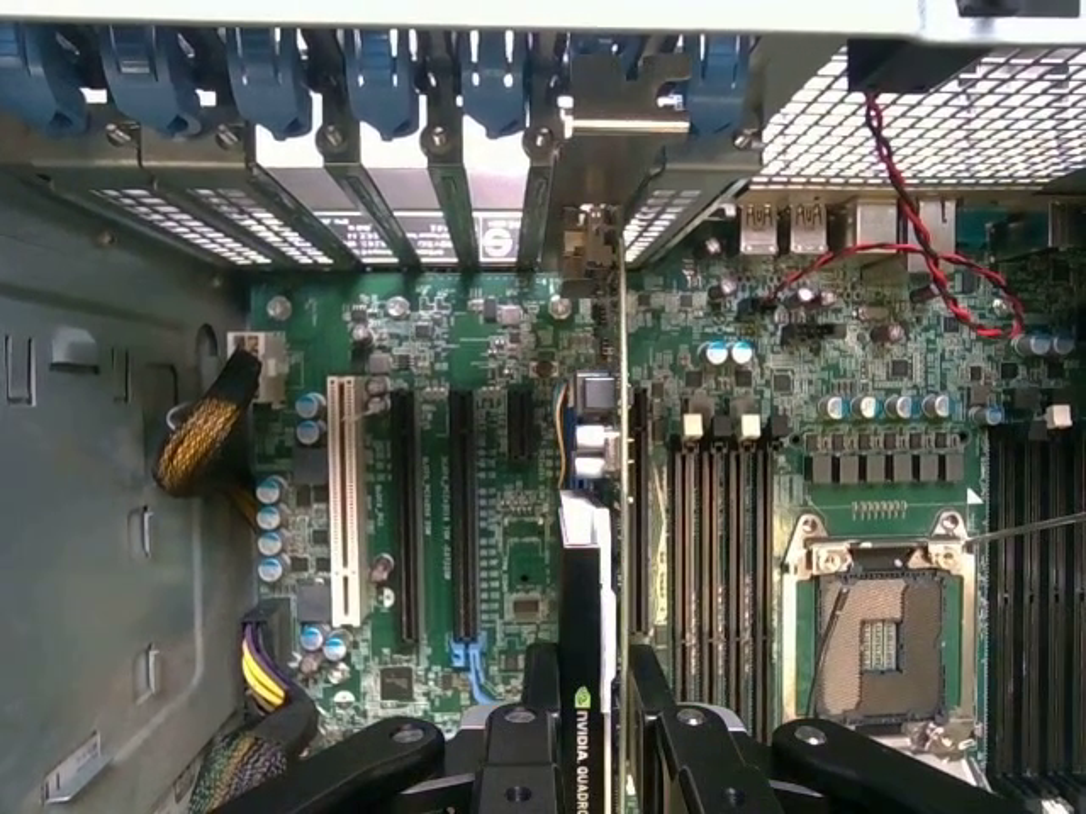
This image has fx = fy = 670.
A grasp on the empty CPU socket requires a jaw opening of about 4.7 cm.
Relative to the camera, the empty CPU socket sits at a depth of 25.2 cm.
